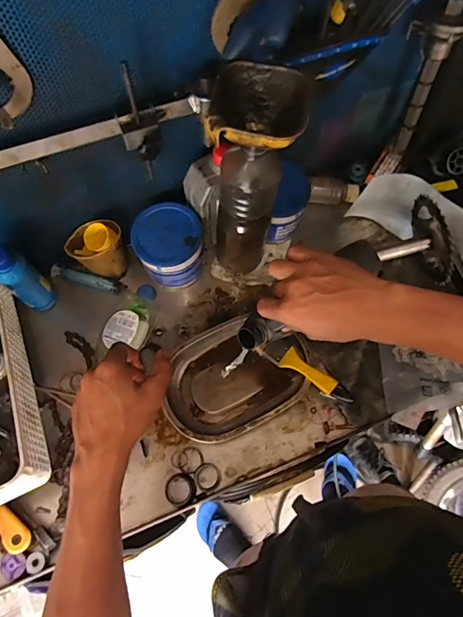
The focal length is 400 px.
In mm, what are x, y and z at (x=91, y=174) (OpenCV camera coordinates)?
(-187, -179, 536)

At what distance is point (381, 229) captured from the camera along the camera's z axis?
0.700 metres

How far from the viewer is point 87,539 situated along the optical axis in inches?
13.75

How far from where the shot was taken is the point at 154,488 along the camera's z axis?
54.6cm

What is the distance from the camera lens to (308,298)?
40.0cm

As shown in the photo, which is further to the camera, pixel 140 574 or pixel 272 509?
pixel 272 509

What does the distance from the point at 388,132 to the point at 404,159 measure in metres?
0.054

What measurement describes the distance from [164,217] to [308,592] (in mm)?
491

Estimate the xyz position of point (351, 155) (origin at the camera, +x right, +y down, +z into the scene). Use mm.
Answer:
(215, -272, 718)

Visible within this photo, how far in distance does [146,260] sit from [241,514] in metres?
1.017

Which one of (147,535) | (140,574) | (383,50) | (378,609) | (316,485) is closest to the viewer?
(378,609)

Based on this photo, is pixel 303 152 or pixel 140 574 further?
pixel 140 574

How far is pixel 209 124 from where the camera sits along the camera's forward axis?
0.386 metres

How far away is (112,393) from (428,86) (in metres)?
0.579

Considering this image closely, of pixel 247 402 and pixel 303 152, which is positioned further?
pixel 303 152

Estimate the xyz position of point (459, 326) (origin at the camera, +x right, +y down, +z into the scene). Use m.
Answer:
(0.200, 0.016, 0.353)

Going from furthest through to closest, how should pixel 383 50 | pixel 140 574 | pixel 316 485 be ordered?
pixel 316 485
pixel 140 574
pixel 383 50

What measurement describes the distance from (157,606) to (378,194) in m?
1.190

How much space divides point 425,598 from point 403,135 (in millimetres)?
607

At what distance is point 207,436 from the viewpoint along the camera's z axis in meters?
0.542

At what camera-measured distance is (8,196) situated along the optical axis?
1.665ft

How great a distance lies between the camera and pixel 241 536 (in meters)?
1.245

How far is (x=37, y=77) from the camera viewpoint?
1.336 ft
